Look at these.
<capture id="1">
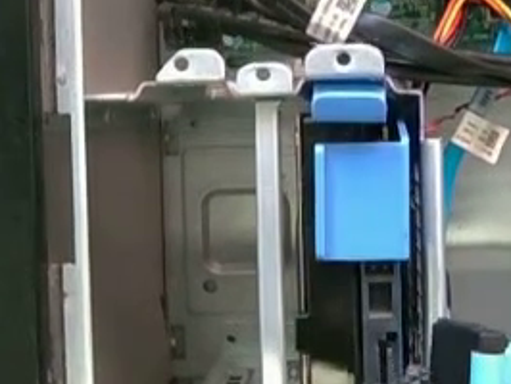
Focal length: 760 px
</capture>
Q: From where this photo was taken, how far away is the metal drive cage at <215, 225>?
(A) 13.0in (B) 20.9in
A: A
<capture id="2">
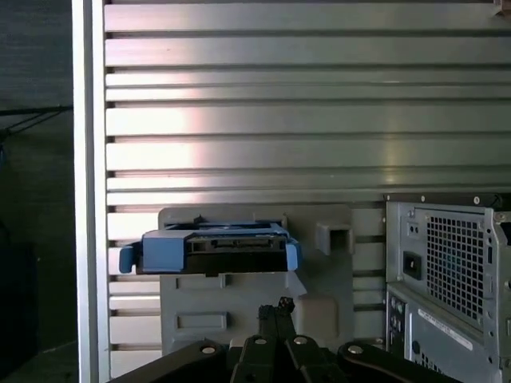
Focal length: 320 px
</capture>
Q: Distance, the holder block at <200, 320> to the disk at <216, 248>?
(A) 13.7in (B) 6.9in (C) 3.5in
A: B
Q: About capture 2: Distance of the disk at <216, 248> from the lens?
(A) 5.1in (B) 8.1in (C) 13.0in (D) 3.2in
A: B
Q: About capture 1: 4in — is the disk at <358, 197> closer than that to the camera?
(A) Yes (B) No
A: B
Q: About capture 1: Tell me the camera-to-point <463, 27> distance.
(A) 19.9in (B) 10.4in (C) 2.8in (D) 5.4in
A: B
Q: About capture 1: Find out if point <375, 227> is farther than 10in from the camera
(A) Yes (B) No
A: B
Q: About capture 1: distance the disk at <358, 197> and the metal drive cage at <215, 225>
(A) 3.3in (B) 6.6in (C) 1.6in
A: B
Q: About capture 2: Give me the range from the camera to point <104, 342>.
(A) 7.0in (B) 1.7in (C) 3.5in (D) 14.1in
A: D
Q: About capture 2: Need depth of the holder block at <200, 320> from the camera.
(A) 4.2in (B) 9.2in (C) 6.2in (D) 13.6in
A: D
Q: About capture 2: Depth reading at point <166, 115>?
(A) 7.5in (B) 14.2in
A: B
